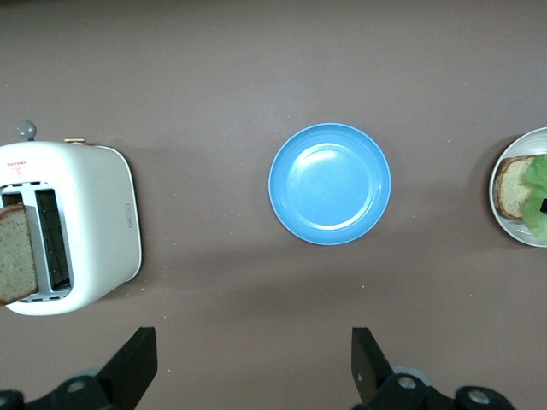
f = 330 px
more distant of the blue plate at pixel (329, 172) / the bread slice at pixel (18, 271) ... the blue plate
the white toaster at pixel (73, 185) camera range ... 40.7 cm
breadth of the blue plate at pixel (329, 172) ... 19.8 cm
